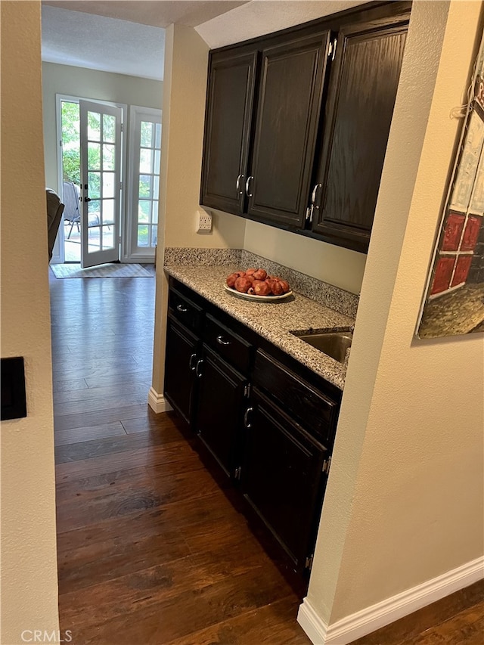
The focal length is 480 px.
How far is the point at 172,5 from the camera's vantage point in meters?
2.16

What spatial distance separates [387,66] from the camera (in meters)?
1.55

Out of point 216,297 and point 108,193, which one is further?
point 108,193

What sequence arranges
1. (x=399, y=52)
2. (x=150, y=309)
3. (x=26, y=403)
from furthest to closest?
(x=150, y=309) > (x=399, y=52) > (x=26, y=403)

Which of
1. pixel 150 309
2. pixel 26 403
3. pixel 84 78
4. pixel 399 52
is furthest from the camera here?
pixel 84 78

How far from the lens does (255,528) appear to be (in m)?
2.14

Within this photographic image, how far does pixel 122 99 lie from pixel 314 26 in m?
4.95

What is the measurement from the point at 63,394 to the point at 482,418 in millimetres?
2482

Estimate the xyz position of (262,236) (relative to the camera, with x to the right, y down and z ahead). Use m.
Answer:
(0.12, -0.52, 2.86)

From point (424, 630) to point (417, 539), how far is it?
1.18 ft

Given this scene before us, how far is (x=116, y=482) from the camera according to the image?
2.35 m

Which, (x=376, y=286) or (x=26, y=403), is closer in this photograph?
(x=26, y=403)

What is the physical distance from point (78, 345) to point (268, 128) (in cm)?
251

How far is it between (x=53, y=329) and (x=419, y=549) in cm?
343

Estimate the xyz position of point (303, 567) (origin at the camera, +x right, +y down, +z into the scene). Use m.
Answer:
(0.22, 0.89, 1.74)

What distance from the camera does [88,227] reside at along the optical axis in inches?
238

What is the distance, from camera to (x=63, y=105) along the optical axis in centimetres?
620

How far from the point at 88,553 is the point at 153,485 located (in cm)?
49

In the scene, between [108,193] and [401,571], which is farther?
[108,193]

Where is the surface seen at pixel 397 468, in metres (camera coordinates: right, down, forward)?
(0.49, 0.46, 1.51)

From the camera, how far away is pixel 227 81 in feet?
7.97

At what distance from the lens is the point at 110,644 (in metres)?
1.56

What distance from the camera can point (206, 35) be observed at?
2459 millimetres
